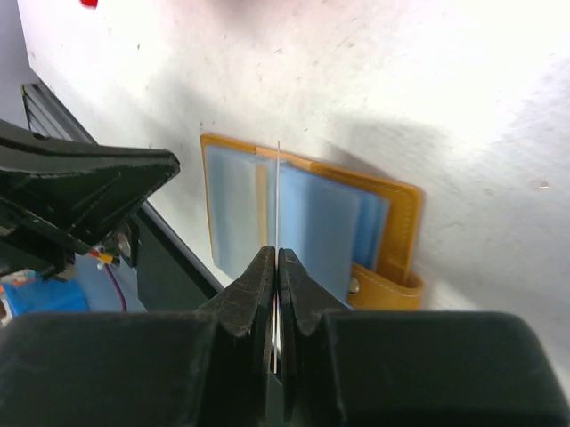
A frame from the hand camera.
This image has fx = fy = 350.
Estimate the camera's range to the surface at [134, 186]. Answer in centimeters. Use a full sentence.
From the viewpoint of this photo, the surface at [134, 186] is 23.3 cm away.
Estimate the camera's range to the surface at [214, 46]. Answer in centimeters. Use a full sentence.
From the viewpoint of this photo, the surface at [214, 46] is 21.2 cm away.
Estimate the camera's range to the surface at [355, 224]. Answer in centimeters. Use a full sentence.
From the viewpoint of this photo, the surface at [355, 224] is 15.9 cm away.
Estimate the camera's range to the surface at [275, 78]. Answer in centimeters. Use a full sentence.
From the viewpoint of this photo, the surface at [275, 78] is 18.6 cm away.
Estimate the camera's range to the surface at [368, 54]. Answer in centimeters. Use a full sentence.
From the viewpoint of this photo, the surface at [368, 54] is 14.6 cm away.
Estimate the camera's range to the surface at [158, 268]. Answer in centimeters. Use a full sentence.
From the viewpoint of this photo, the surface at [158, 268] is 38.1 cm away.
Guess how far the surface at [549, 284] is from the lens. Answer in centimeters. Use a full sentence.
From where the picture was taken, the surface at [549, 284] is about 12.3 cm away.
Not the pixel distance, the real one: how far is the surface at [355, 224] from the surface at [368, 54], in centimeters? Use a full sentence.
As the crow flies, the surface at [355, 224] to the surface at [368, 54] is 7.3 cm.
